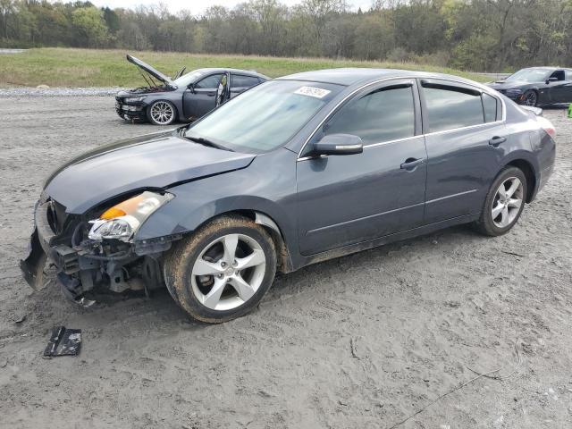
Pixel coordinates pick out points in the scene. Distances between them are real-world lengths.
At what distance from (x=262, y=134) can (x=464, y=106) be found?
2.04 meters

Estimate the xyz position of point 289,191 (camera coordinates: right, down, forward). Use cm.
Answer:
(2, -16, 329)

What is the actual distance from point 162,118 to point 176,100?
1.92 ft

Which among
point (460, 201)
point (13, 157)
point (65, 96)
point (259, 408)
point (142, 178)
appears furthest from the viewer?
point (65, 96)

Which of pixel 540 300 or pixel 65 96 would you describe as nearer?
pixel 540 300

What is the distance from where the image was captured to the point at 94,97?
18.1 m

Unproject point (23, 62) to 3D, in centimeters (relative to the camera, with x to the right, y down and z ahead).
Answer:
(-1553, -902, 2797)

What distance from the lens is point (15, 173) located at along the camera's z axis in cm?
690

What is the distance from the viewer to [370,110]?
3.81 meters

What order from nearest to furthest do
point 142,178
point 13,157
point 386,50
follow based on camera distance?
point 142,178, point 13,157, point 386,50

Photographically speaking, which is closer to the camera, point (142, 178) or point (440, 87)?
point (142, 178)

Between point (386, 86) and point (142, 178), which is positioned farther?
point (386, 86)

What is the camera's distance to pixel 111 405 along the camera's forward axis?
97.8 inches

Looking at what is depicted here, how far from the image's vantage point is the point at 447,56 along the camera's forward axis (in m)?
66.8

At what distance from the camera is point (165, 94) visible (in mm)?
12000

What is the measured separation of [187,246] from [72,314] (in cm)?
105

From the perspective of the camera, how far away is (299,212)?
3.37 meters

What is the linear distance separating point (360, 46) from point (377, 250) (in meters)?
75.8

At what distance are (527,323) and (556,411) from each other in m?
0.92

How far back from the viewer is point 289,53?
3046 inches

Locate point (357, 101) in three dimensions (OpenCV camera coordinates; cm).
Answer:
(56, -89, 373)

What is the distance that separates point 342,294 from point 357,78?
1778mm

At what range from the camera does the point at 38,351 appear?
9.49ft
